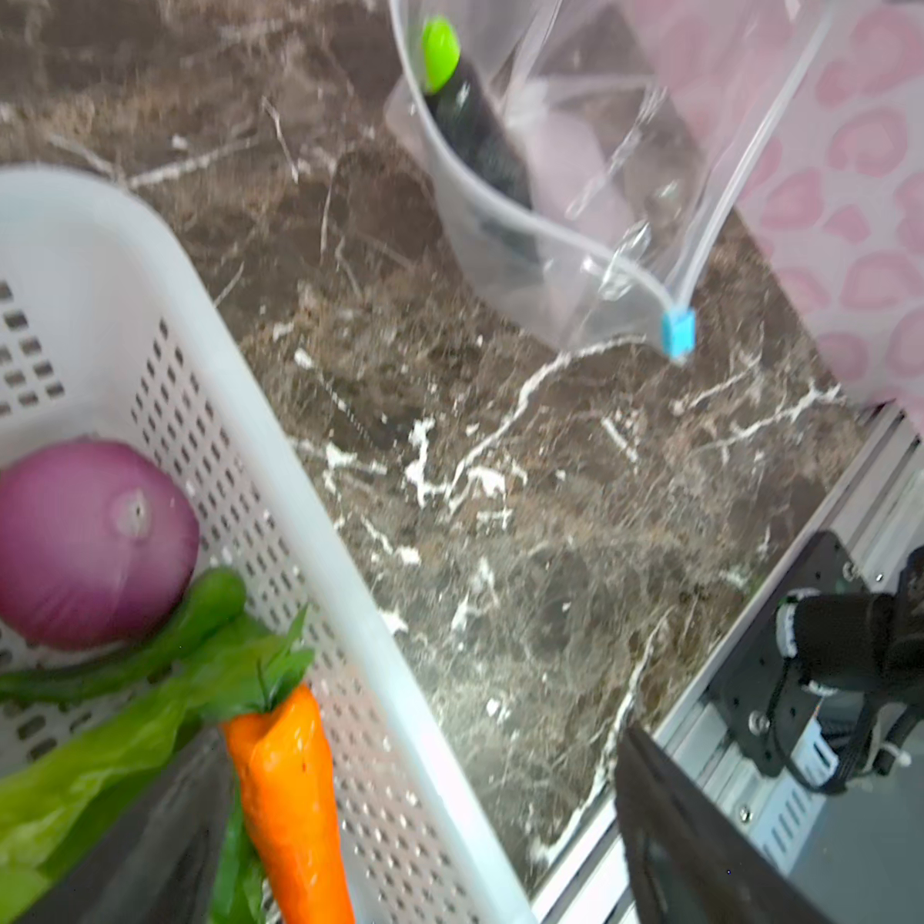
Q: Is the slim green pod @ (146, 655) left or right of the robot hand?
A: left
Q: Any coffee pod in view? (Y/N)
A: N
